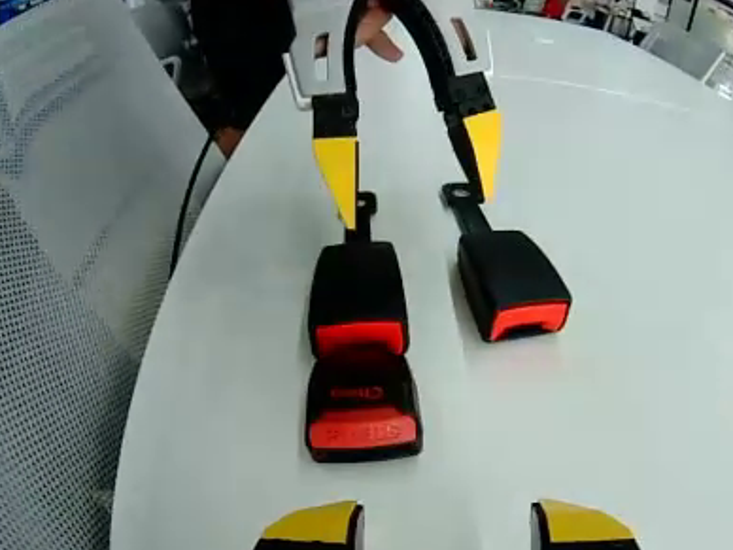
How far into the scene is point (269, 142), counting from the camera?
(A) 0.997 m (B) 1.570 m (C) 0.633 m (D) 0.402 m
(D)
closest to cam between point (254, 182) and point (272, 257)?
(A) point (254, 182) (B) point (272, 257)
(B)
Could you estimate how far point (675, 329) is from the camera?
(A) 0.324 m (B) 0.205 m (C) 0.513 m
(B)
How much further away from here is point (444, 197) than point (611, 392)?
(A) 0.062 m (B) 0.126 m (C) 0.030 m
(B)
